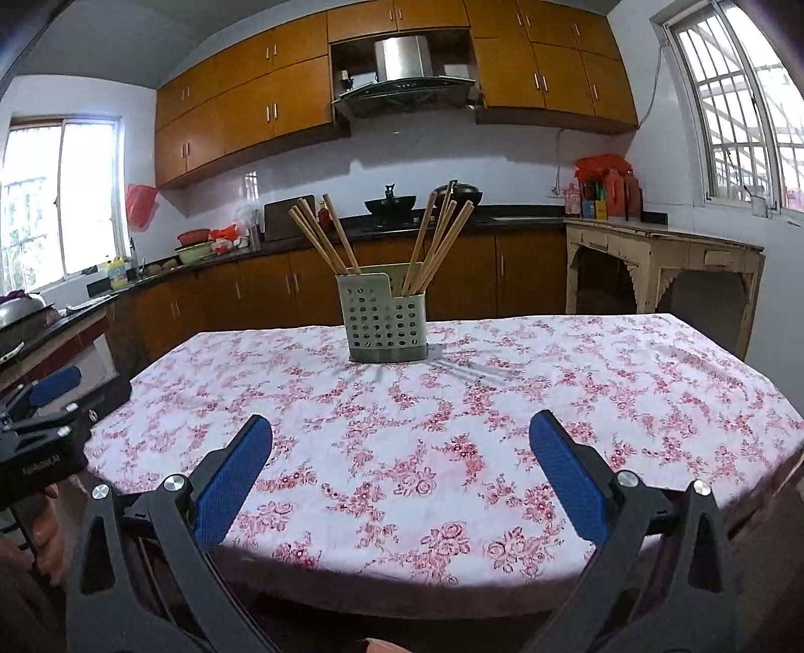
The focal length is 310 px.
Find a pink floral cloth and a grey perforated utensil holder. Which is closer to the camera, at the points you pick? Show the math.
Pink floral cloth: pixel (403, 495), depth: about 24.8 cm
Grey perforated utensil holder: pixel (386, 327), depth: about 47.9 cm
Depths: 24.8 < 47.9
Closer to the camera: pink floral cloth
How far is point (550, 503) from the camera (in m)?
0.214
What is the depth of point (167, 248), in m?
2.048
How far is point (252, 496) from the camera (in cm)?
24.4
